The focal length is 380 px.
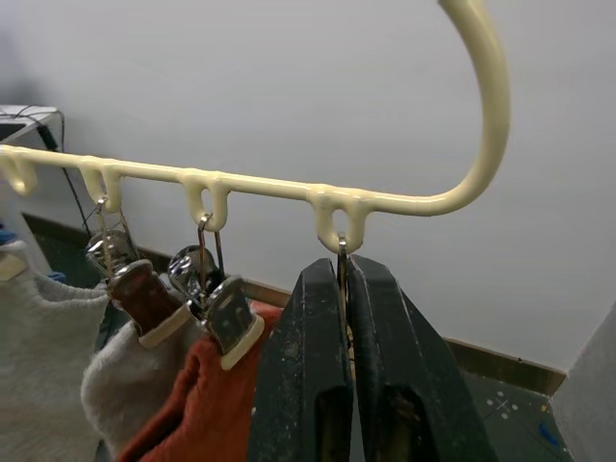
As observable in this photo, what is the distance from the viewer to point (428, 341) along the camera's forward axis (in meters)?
0.069

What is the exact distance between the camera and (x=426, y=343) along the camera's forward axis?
0.224 ft

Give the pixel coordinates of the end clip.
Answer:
(341, 290)

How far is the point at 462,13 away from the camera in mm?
76

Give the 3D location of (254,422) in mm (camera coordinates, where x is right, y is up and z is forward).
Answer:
(-8, -30, 58)

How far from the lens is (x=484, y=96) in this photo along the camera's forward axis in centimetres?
8.2

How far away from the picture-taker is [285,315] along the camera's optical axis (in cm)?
7.7

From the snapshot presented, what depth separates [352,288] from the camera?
0.088 m

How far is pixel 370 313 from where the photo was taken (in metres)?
0.074

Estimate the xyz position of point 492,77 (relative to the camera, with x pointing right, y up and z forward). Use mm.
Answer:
(39, 32, 79)

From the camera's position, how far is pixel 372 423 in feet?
0.210
